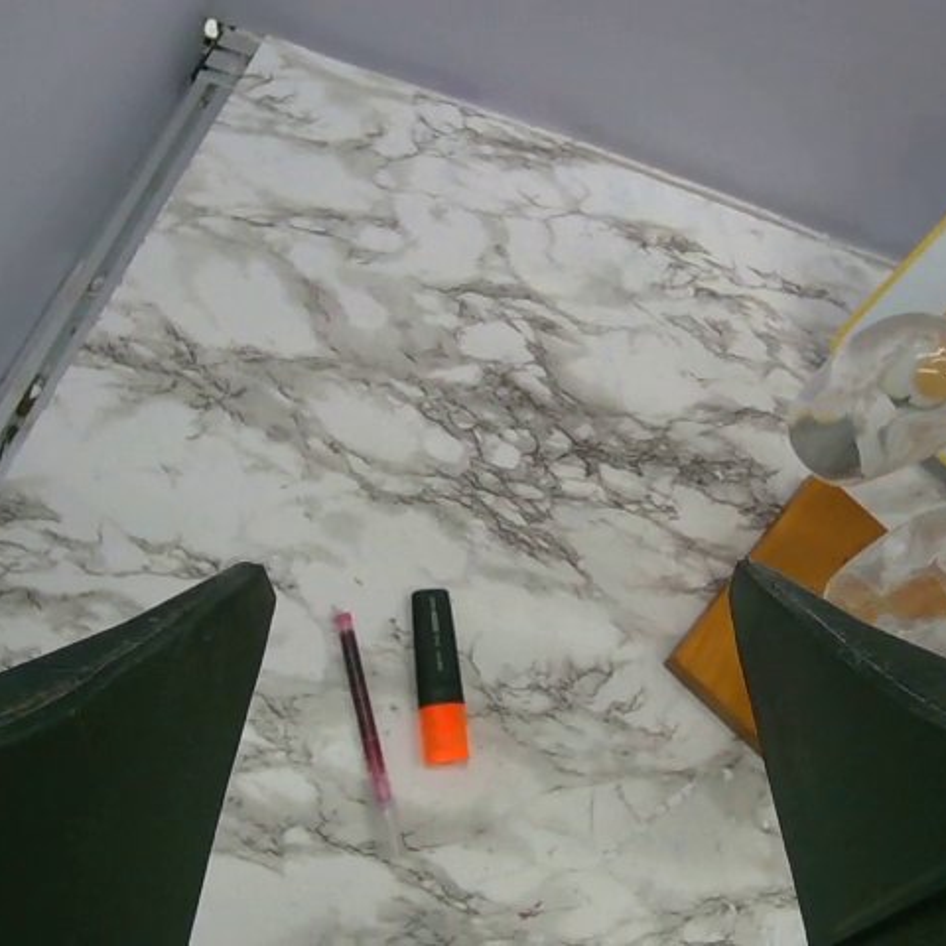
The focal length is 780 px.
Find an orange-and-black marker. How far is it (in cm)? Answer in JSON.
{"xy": [440, 694], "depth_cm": 45.7}
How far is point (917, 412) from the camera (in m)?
0.355
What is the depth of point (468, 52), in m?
0.680
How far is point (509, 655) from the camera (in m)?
0.496
